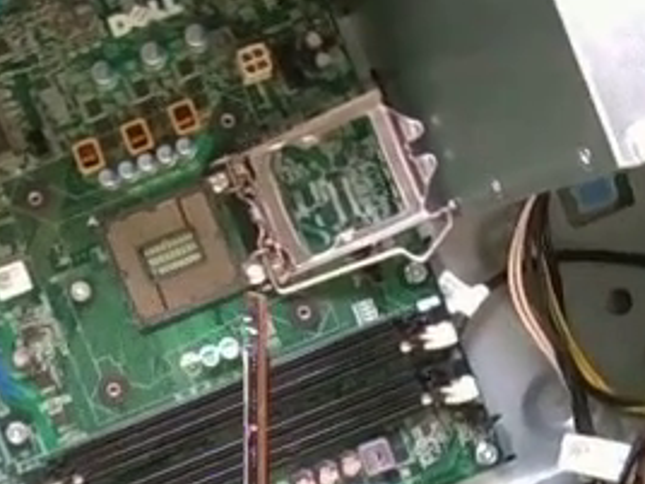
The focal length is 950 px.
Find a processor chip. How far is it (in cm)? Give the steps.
Pixel: (176, 263)
Opposite edges: (122, 276), (226, 237)
Size in pixels = √((226 − 122)² + (276 − 237)²) = 111 px
Actual size ≈ 4.0 cm
Depth = focal length × actual size ÷ size in pixels = 950 × 4.0 ÷ 111 = 34.2 cm
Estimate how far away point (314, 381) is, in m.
0.345
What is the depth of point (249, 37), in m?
0.342
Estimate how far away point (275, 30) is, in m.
0.343
